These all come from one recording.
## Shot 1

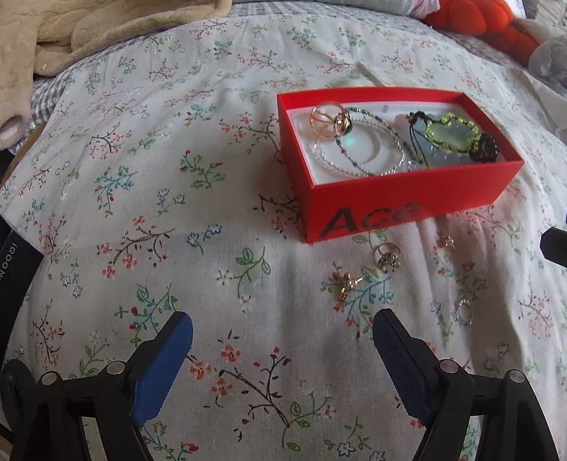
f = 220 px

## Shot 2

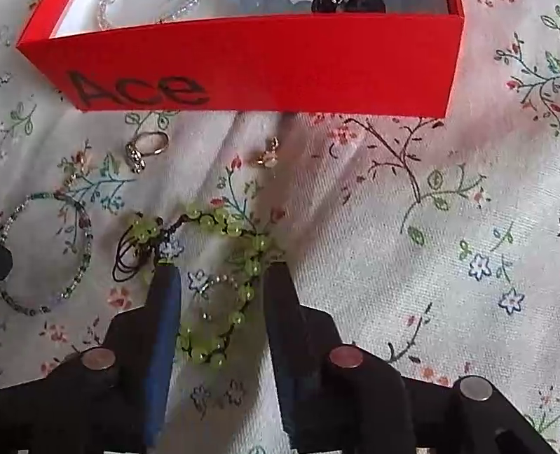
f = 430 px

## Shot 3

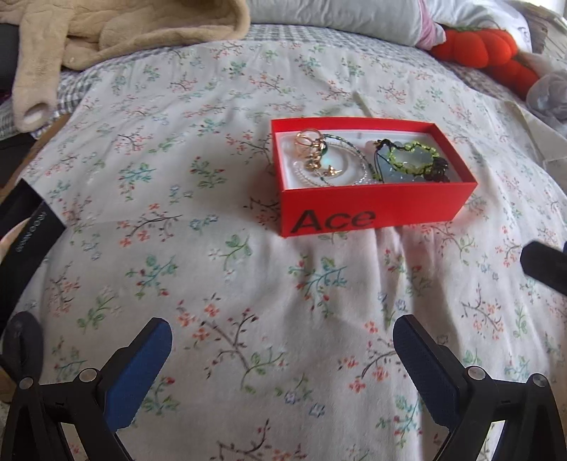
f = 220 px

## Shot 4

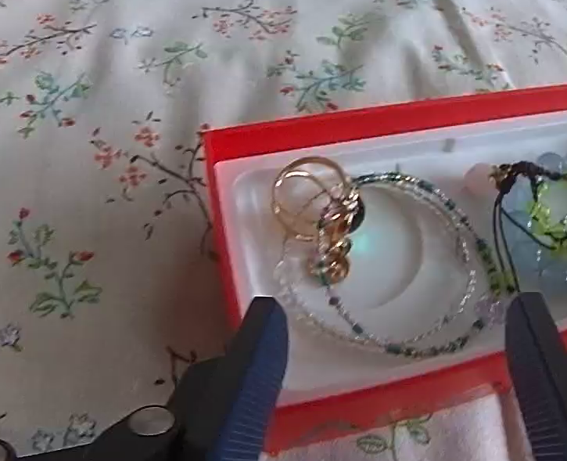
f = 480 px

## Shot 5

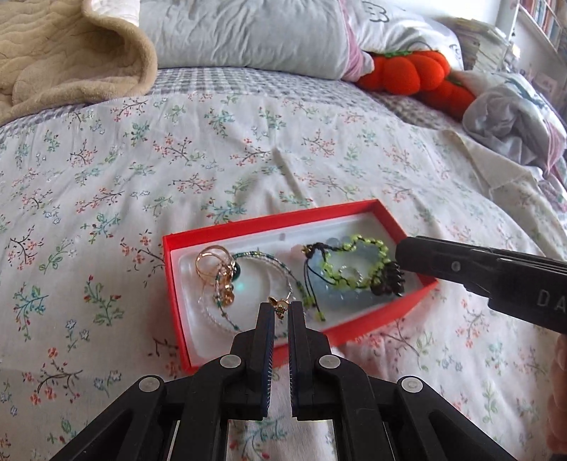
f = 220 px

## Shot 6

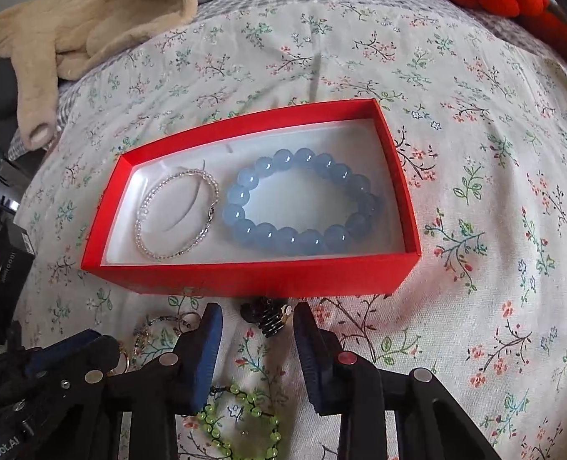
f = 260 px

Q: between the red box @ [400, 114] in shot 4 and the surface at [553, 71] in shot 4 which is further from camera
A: The surface at [553, 71] in shot 4
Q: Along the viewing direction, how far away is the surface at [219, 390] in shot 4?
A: About 92 mm
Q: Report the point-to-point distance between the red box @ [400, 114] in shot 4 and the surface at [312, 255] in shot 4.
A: About 57 mm
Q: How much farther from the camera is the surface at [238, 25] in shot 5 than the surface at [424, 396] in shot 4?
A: 319 mm
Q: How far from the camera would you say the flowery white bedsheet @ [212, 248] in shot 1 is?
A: About 163 mm
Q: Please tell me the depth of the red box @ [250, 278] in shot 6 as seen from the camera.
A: About 111 mm
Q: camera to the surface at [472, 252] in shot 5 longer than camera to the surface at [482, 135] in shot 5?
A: No
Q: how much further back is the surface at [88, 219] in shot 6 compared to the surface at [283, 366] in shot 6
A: About 86 mm
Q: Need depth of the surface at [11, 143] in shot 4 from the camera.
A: About 238 mm
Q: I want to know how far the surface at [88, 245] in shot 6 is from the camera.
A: About 127 mm
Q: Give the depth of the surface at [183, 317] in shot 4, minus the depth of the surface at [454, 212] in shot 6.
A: 63 mm
